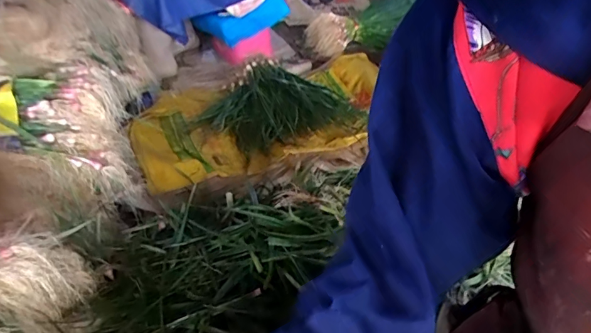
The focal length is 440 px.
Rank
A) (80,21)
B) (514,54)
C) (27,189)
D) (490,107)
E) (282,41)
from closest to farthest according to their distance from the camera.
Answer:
(514,54) < (490,107) < (27,189) < (80,21) < (282,41)

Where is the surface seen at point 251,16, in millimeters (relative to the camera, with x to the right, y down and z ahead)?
(-182, -619, 1807)

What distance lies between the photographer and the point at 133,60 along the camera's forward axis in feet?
4.147

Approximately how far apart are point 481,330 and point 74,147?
703mm

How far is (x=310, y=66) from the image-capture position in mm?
1881

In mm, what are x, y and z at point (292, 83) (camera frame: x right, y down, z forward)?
(-11, -262, 1383)

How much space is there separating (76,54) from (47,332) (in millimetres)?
544

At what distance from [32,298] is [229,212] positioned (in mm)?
318

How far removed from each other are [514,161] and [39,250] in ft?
1.890

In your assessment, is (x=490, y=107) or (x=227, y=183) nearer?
(x=490, y=107)

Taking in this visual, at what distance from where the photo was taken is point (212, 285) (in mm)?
654

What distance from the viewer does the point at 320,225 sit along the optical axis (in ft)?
2.239

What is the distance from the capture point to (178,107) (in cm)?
140.2

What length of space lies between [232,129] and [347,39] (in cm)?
106.6

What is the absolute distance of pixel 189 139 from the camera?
1.202m

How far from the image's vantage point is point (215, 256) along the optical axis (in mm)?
686

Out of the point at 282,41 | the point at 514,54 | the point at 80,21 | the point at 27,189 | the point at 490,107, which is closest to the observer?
the point at 514,54

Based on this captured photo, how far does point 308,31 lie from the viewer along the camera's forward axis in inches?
86.06

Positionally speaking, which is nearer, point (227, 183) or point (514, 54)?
point (514, 54)

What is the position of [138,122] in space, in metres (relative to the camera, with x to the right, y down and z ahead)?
(-0.397, -0.111, 1.113)

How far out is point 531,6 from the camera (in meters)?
0.182

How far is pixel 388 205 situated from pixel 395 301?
7.5 centimetres

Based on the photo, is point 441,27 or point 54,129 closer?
point 441,27
